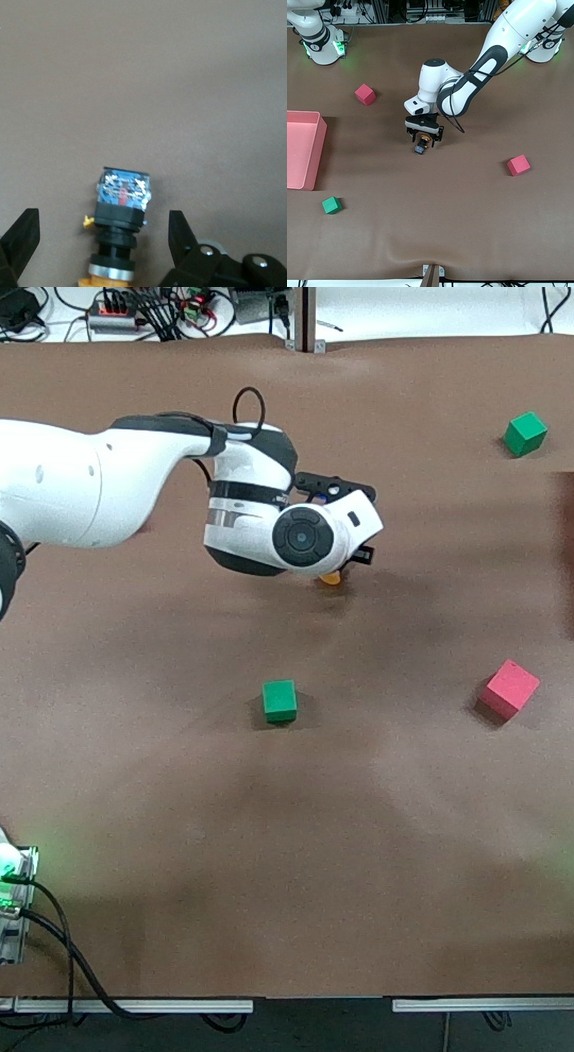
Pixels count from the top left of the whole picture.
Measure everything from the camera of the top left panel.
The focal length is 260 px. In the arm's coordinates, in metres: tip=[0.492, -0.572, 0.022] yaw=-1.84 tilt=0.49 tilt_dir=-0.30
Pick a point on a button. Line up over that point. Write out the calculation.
Button: pixel (103, 216)
Spot straight below the gripper: (104, 229)
Error right in the picture ≈ -0.001 m
Error up in the picture ≈ 0.007 m
Picture right, in the arm's axes = (cos(yaw), sin(yaw)) = (cos(-1.84), sin(-1.84)) = (-0.266, -0.964)
Picture up, in the arm's axes = (-sin(yaw), cos(yaw)) = (0.964, -0.266)
Move = error right × picture right + error up × picture up = -0.001 × (-0.266, -0.964) + 0.007 × (0.964, -0.266) = (0.007, -0.001) m
Target = tip + move = (0.492, -0.572) + (0.007, -0.001) = (0.499, -0.573) m
Length of the move = √(0.007² + (-0.001)²) = 0.007 m
Lined up already (within 0.02 m)? 0.007 < 0.02, so yes
